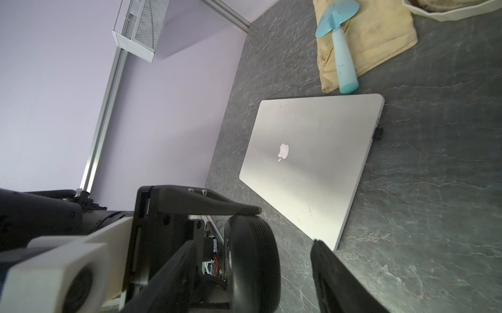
**Question:** How far are you from the silver laptop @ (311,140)? Measure from the fingertips. (Unit: metres) A rough figure will do. Tell me briefly.
**Answer:** Around 0.25 m to the silver laptop.

